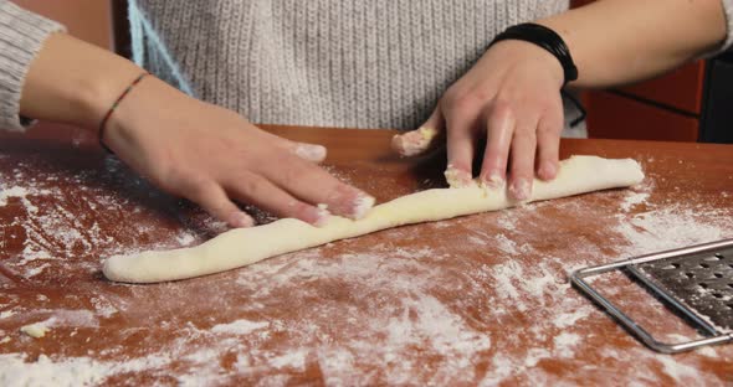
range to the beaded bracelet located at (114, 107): 0.822 m
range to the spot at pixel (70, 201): 0.825 m
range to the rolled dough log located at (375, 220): 0.776 m
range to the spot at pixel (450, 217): 0.802 m
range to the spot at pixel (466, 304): 0.689 m
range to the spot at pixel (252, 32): 0.971 m
